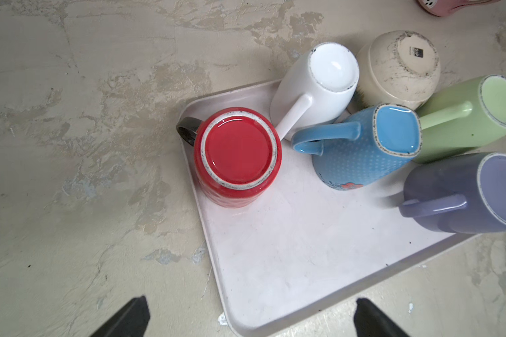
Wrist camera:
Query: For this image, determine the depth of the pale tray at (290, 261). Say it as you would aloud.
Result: two hundred sixty-four millimetres
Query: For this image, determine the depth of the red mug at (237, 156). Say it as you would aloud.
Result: one hundred ninety millimetres
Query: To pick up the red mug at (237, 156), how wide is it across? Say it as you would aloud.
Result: seventy-nine millimetres
